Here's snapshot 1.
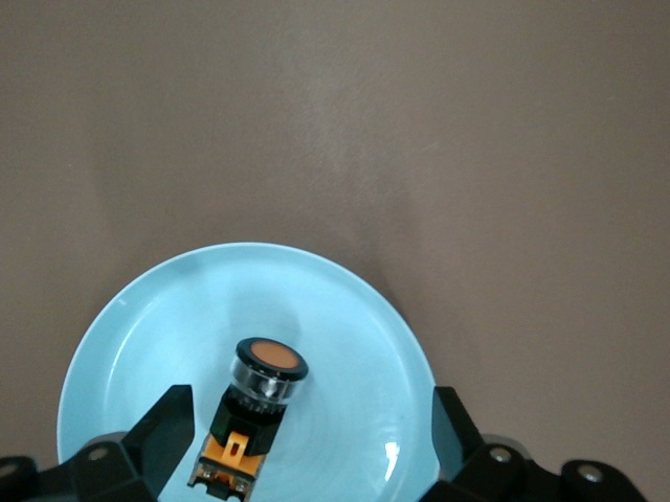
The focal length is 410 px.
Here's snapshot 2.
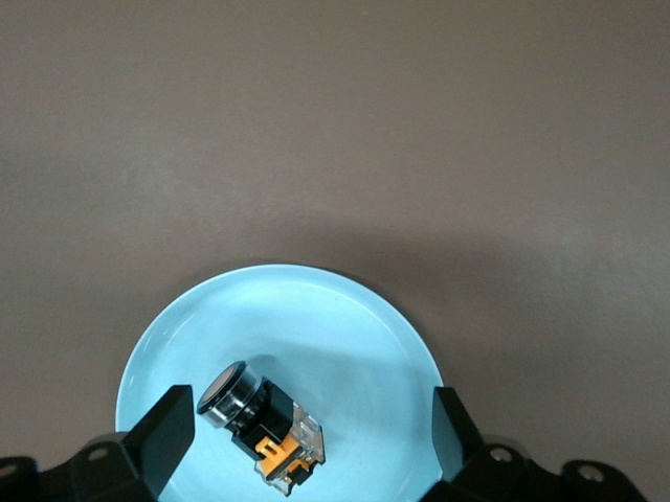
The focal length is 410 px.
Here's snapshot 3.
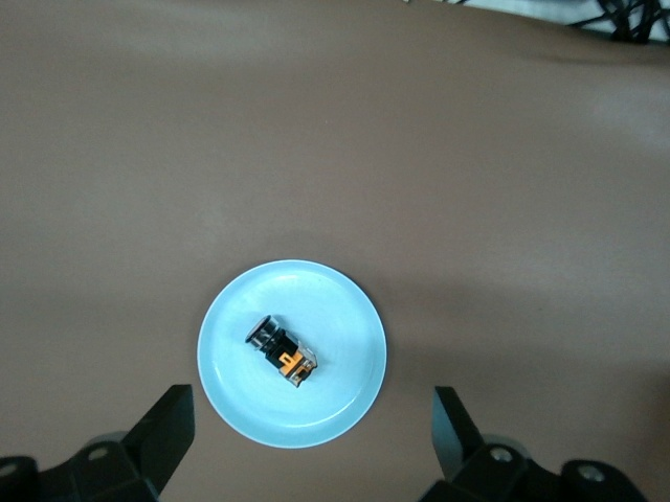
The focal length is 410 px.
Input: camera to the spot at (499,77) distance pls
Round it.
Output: Approximately 0.42 m
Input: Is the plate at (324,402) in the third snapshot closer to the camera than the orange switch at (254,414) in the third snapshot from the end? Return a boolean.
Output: False
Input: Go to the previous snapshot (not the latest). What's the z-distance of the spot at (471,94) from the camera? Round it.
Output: Approximately 0.23 m
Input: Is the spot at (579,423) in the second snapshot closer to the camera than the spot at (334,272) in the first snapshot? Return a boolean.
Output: False
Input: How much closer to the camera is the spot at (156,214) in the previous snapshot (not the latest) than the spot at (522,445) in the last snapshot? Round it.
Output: 0.18 m
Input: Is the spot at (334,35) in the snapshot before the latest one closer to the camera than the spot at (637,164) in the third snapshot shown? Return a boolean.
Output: True
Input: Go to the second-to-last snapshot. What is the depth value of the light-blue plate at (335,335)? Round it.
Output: Approximately 0.23 m
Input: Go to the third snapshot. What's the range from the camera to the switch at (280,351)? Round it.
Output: Approximately 0.38 m
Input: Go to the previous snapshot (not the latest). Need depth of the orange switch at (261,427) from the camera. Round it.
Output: Approximately 0.21 m
